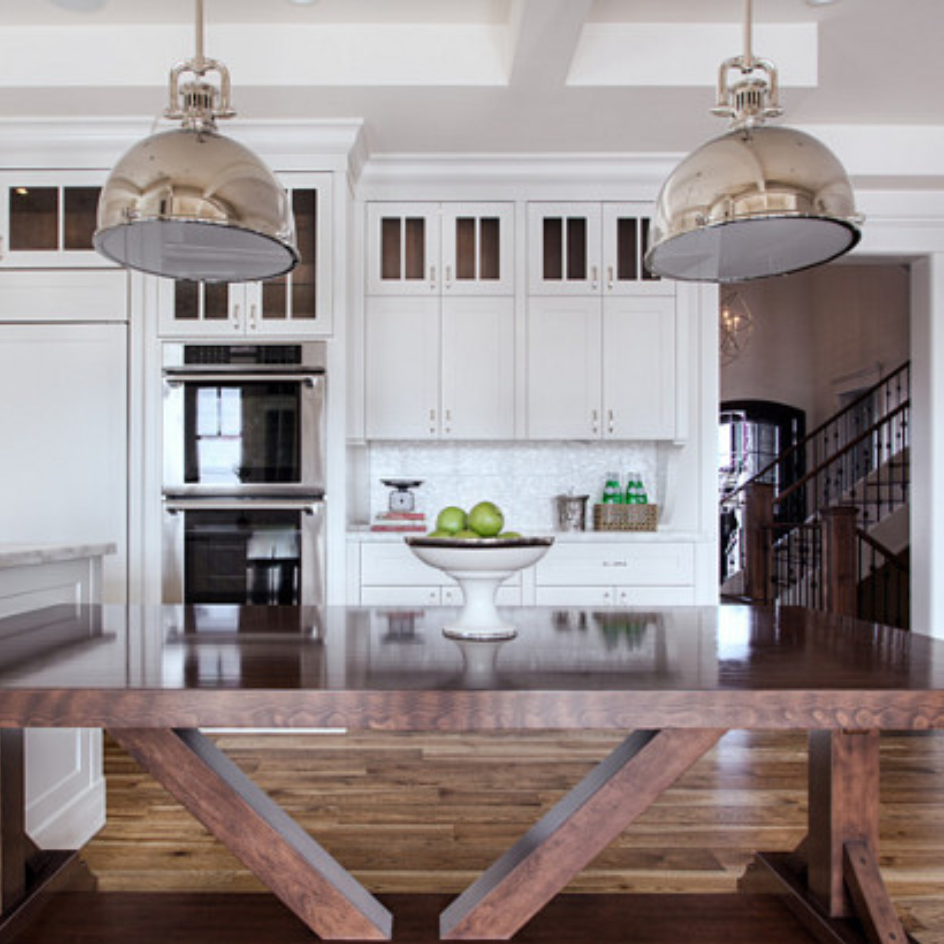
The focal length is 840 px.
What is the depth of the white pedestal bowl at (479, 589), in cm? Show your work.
Edges: (406, 543), (553, 543)
True span: about 27.8 cm
Span in the image = 553 - 406 = 147 px
Distance from the camera = focal length * true span / span in the image = 840 * 27.8 / 147 = 158.9 cm
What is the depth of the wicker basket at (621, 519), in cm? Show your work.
Edges: (592, 517), (658, 517)
True span: about 33.3 cm
Span in the image = 658 - 592 = 66 px
Distance from the camera = focal length * true span / span in the image = 840 * 33.3 / 66 = 423.8 cm
